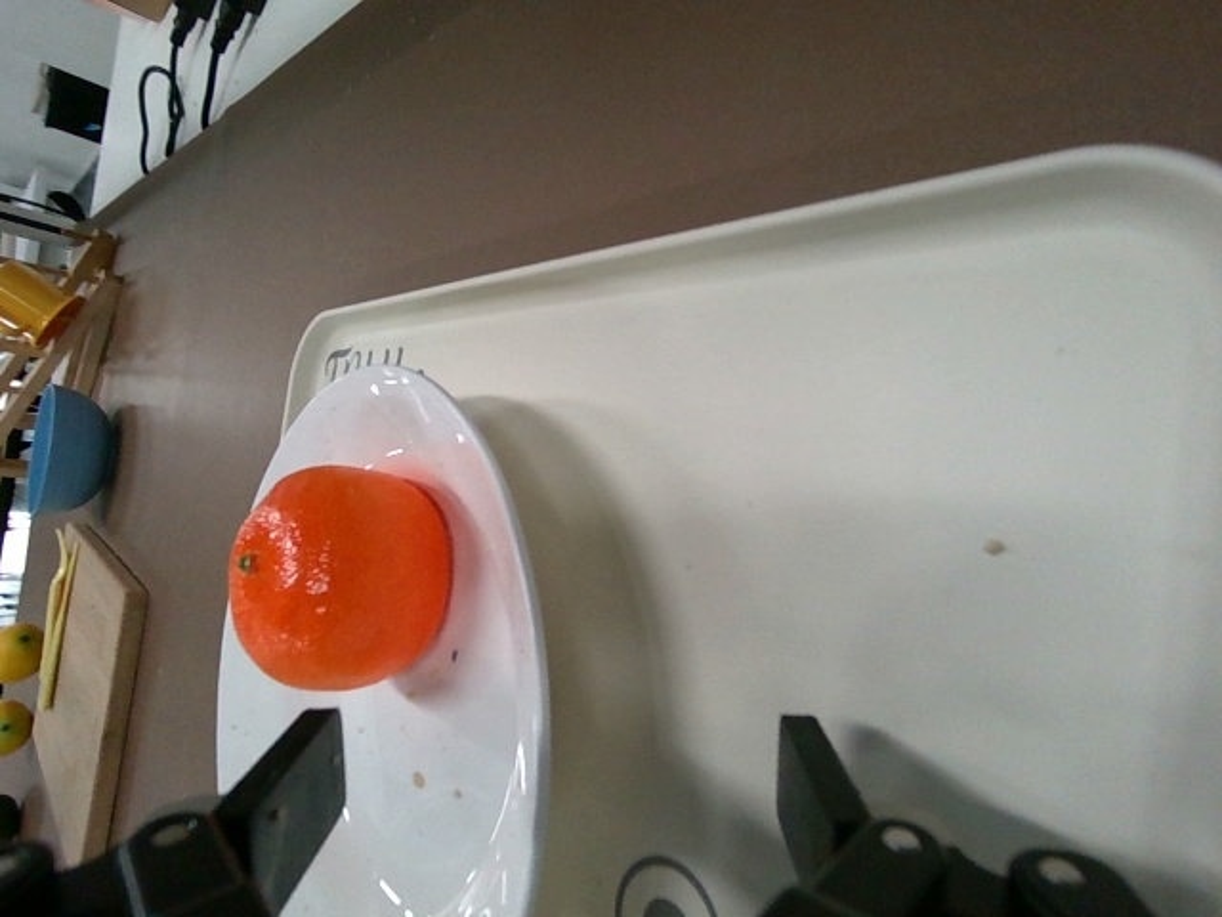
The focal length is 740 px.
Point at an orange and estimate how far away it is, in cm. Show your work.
Pixel: (340, 558)
Edges: (230, 577), (451, 577)
Apparent span = 451 - 230 = 221 px
Physical span: about 6.6 cm
Distance from the camera = focal length * physical span / apparent span = 740 * 6.6 / 221 = 22.1 cm
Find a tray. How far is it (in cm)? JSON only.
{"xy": [863, 463], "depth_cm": 15.5}
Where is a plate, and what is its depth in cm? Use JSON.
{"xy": [440, 831], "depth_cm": 24.6}
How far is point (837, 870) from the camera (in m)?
0.097
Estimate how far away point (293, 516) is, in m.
0.217
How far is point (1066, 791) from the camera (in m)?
0.120
